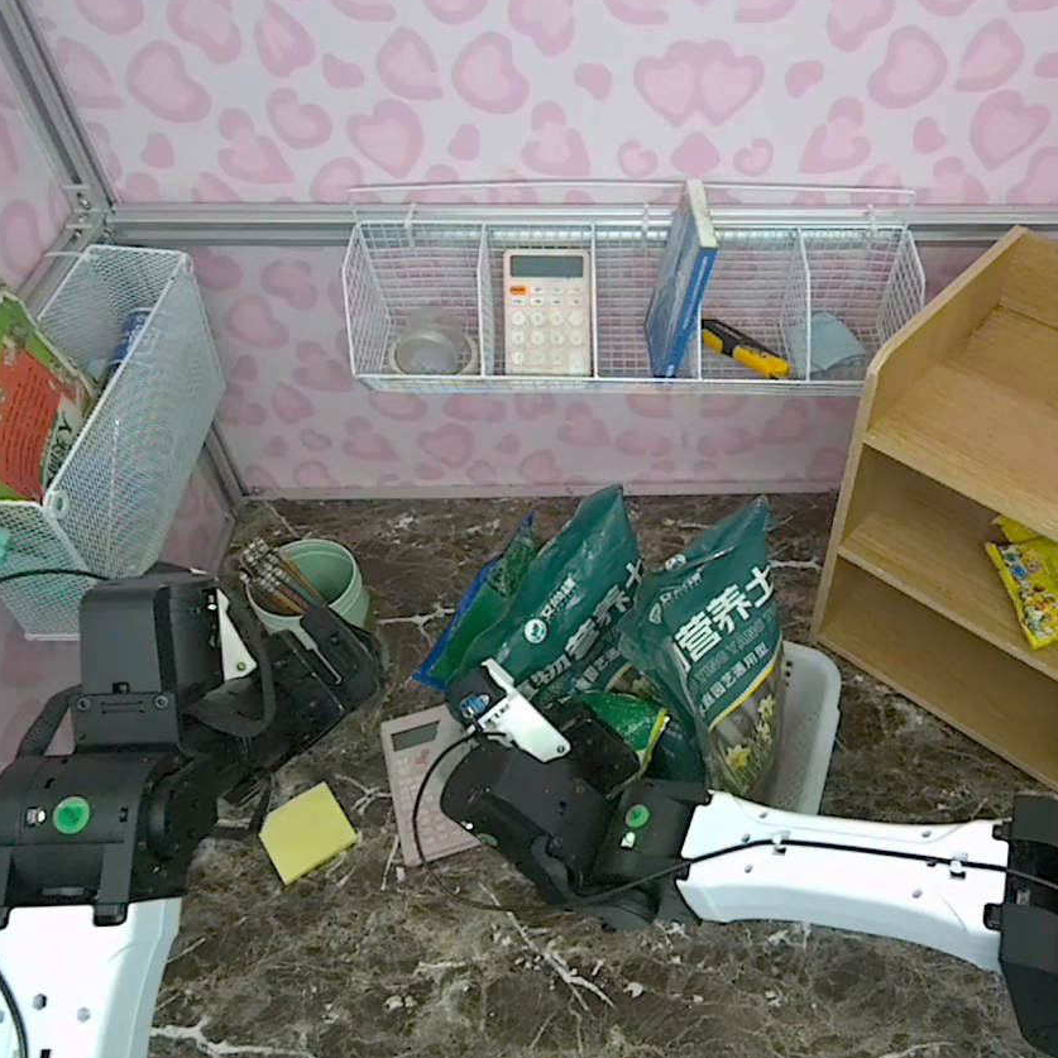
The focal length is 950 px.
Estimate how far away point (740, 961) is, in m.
0.855
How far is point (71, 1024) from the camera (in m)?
0.380
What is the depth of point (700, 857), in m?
0.545
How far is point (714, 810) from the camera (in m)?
0.566
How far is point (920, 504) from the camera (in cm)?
98.4
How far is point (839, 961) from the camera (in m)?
0.854
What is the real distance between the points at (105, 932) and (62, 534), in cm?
43.0
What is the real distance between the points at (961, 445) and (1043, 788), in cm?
38.1
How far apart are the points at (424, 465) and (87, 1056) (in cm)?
93.0
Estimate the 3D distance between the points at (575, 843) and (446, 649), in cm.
25.5
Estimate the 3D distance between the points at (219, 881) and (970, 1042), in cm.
70.2
